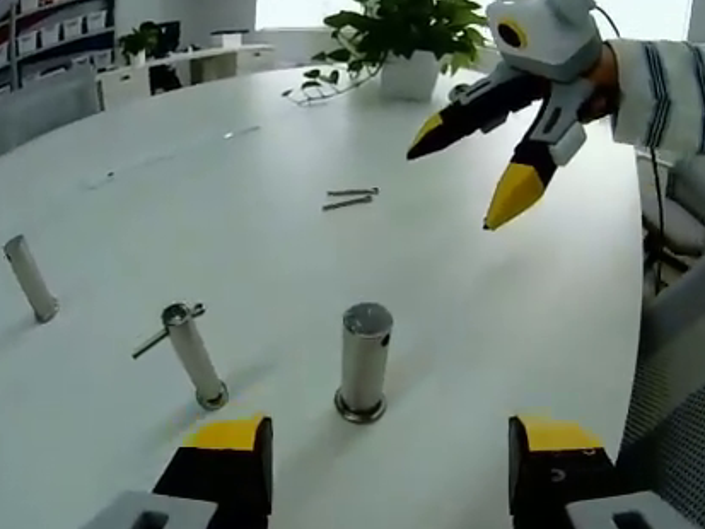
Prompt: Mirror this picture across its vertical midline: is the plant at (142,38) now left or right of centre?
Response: right

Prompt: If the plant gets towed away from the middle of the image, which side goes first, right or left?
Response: left

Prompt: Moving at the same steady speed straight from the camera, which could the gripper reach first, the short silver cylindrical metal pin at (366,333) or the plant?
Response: the short silver cylindrical metal pin

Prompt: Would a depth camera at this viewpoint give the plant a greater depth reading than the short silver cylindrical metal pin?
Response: yes

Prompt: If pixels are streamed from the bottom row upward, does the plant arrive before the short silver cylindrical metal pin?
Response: no

